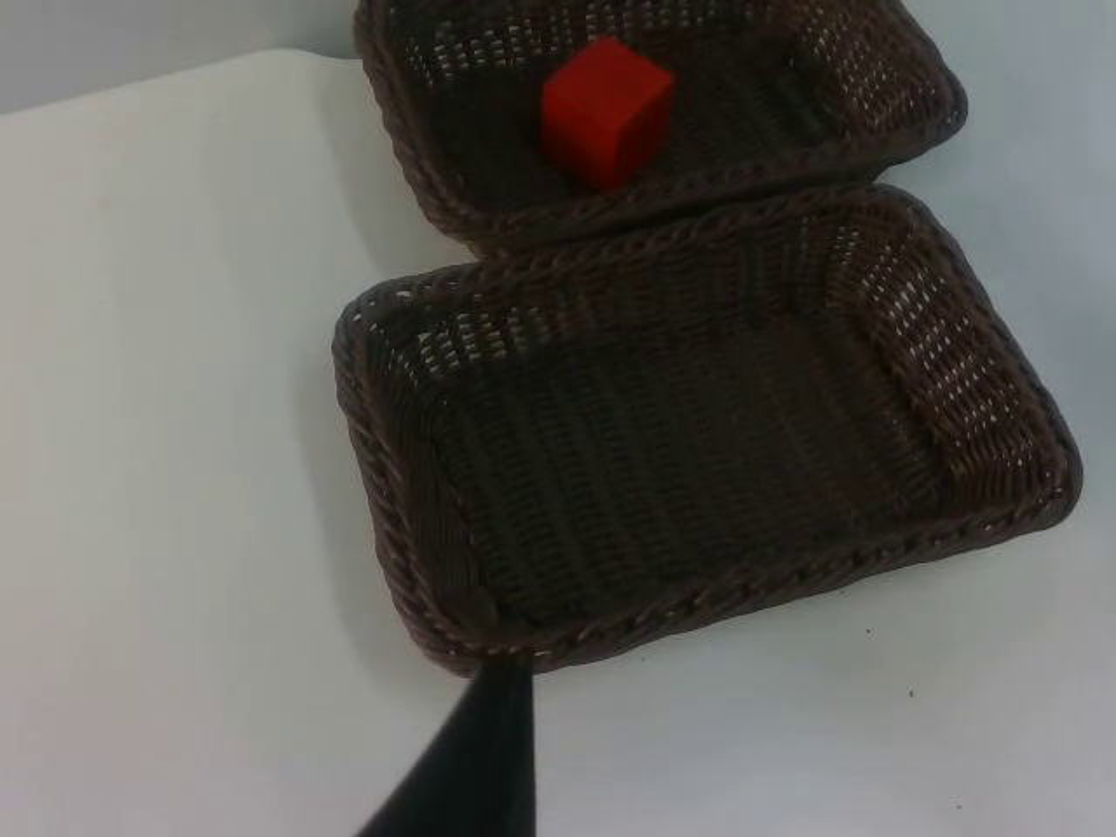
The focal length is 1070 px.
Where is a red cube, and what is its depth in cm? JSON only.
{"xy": [605, 103], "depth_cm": 54.2}
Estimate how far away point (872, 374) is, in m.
0.532
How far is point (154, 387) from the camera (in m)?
0.525
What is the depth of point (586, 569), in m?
0.471
